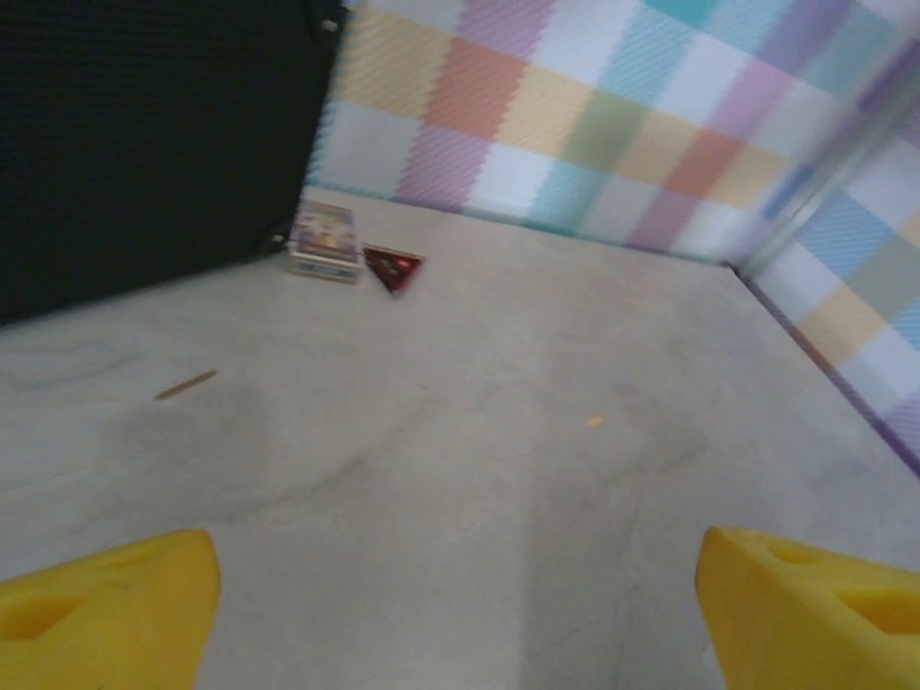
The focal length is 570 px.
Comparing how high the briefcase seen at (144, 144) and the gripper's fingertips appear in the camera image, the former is higher.
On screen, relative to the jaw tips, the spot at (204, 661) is lower.
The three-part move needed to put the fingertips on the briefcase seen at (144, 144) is 162 millimeters left, 39 millimeters up and 244 millimeters forward.
